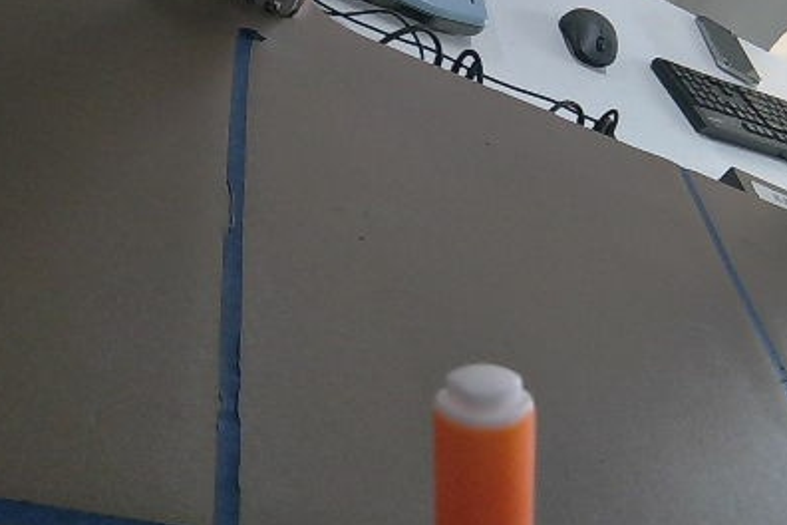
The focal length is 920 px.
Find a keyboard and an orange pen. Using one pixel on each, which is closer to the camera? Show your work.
Keyboard: pixel (730, 112), depth ≈ 122.2 cm
Orange pen: pixel (483, 410), depth ≈ 14.1 cm
Depths: 14.1 < 122.2
Answer: orange pen
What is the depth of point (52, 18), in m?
0.509
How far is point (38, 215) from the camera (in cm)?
40.6
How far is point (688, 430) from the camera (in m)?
0.535
